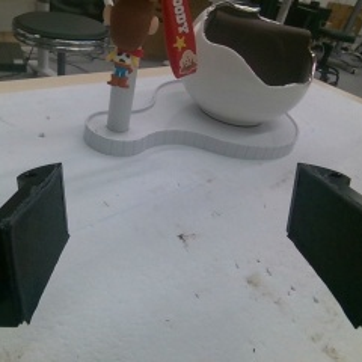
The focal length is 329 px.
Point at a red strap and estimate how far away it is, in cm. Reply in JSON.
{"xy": [177, 37], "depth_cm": 23.7}
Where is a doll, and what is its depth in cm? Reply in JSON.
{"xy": [123, 34], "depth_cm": 21.5}
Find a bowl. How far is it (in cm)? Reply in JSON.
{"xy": [248, 83], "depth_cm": 29.1}
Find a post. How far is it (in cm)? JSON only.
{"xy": [121, 106], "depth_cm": 28.1}
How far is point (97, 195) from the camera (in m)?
0.238
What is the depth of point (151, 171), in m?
0.275
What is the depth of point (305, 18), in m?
3.403
